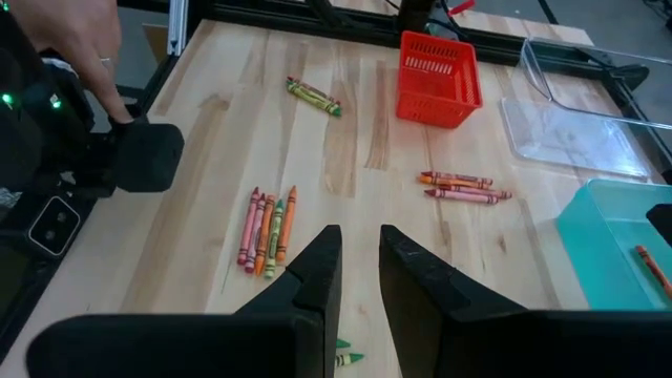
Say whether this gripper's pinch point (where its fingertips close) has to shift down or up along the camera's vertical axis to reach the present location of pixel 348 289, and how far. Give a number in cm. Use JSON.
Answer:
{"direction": "down", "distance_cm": 8.3}

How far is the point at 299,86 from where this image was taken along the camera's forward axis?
0.49 metres

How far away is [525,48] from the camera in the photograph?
0.45 m

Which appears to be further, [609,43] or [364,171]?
[609,43]

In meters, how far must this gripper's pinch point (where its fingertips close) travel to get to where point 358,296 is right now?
0.24

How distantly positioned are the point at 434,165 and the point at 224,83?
12.36 inches

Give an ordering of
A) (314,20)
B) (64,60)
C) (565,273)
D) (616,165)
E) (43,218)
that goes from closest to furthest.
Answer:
(64,60)
(43,218)
(565,273)
(616,165)
(314,20)

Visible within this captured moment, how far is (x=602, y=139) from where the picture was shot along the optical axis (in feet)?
1.70

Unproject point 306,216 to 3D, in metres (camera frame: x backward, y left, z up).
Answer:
(-0.375, 0.031, -0.034)

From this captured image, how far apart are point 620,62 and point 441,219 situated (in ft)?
1.67

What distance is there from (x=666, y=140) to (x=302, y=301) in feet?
2.23

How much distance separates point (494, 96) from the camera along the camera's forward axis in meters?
0.55

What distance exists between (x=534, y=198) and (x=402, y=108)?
0.21 metres

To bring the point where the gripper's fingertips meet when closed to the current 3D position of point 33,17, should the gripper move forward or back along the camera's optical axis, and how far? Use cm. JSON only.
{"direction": "forward", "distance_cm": 10.6}

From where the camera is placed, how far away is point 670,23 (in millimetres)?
2837

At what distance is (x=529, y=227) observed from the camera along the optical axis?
15.94 inches

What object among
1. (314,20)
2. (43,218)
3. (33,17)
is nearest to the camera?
(33,17)

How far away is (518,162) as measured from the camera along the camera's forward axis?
46.8cm

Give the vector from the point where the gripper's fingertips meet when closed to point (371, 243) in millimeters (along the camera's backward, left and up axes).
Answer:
(-257, -29, -43)

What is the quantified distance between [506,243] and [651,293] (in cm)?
16.2

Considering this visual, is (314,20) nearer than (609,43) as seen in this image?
Yes

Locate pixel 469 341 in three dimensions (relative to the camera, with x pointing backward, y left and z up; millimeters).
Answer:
(-53, -21, -25)

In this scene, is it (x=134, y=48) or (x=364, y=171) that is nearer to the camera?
(x=364, y=171)

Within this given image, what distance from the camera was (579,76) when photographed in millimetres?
613

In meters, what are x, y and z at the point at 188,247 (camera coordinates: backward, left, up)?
(-0.336, 0.144, -0.061)

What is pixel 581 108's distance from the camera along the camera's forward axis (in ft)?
1.84

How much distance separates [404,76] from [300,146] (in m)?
0.23
